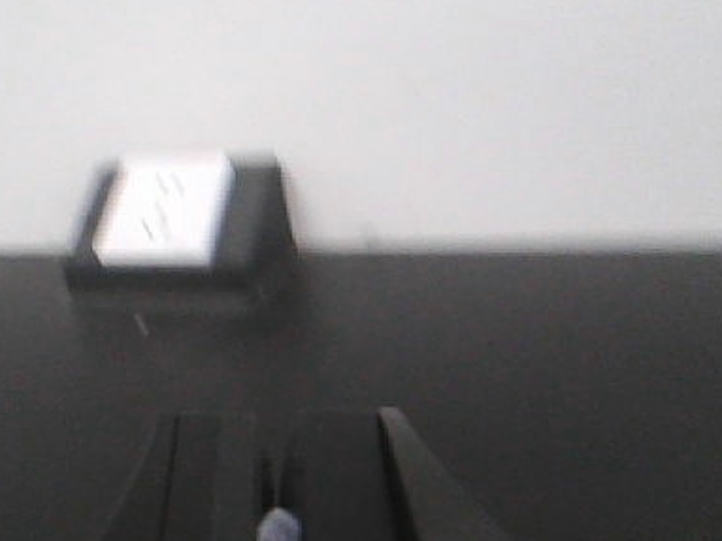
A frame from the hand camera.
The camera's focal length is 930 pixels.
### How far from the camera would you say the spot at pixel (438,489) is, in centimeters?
10.0

